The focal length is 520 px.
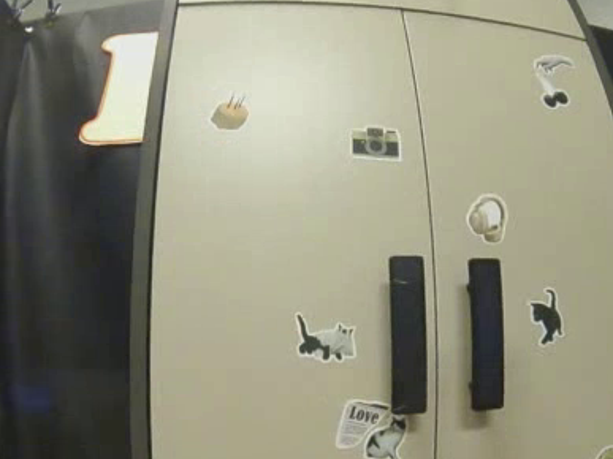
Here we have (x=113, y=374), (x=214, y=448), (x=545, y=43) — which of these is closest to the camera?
(x=214, y=448)

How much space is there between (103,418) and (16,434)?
0.598 feet

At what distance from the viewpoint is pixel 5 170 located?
34.12 inches

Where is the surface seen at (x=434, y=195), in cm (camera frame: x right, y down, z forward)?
(11.9, -3.7, 45.8)

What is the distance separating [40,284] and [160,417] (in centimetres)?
56.2

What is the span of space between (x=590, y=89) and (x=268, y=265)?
17.64 inches

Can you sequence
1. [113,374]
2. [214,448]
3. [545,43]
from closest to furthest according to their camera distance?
[214,448] < [545,43] < [113,374]

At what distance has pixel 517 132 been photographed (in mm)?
488

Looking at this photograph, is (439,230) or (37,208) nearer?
(439,230)

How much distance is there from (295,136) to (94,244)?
53.7 centimetres

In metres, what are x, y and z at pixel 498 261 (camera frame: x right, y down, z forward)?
(0.163, 0.028, 0.407)

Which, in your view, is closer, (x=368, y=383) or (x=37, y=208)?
(x=368, y=383)

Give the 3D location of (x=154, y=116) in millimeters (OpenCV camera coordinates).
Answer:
(-142, -125, 457)

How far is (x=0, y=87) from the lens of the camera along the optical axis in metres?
0.88

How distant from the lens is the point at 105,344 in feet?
2.61

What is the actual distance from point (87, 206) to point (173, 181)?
50.1 centimetres

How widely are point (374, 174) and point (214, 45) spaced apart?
226 mm

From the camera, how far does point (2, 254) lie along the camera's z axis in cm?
81.9

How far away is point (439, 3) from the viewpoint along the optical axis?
53.9 centimetres

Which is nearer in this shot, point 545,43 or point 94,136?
point 545,43

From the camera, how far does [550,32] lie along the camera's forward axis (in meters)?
0.55

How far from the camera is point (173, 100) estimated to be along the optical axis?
464 mm

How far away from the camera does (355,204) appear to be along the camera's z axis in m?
0.45
